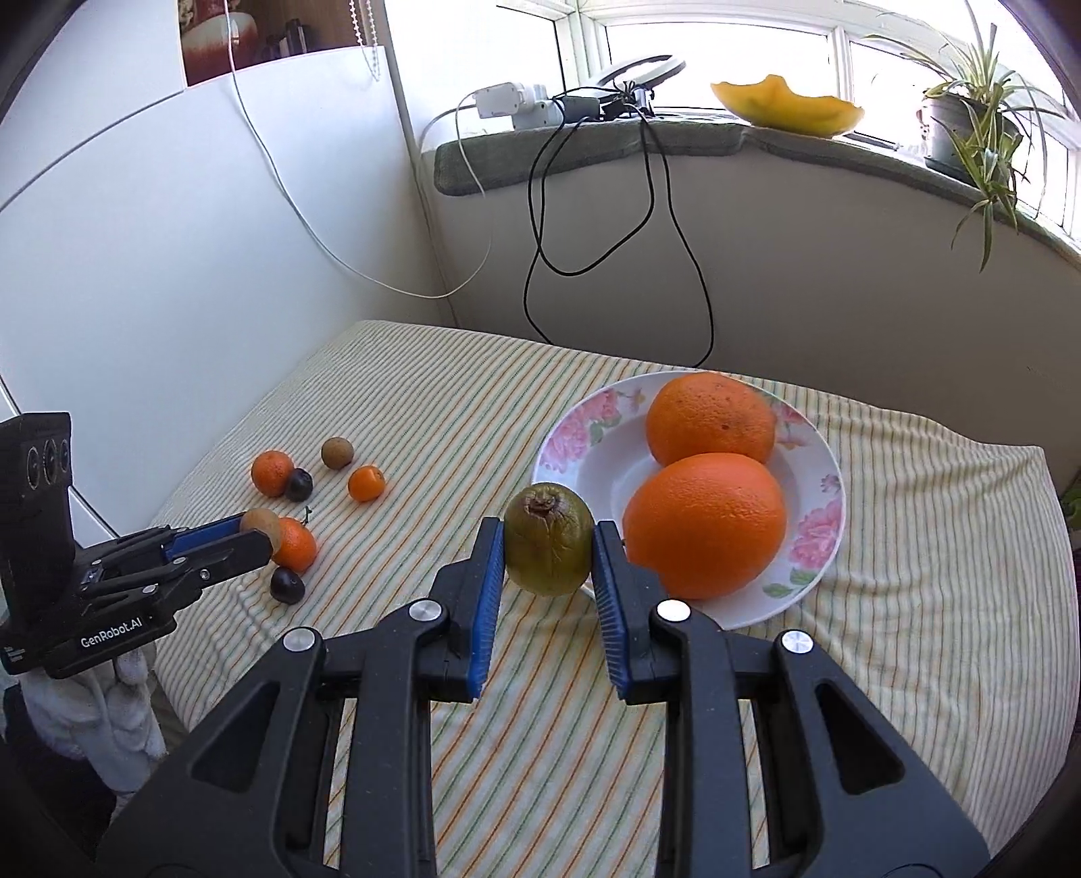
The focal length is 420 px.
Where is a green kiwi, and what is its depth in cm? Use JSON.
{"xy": [549, 549], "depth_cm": 10.7}
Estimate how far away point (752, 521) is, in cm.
14.5
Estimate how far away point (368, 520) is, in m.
0.262
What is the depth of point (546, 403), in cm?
32.0
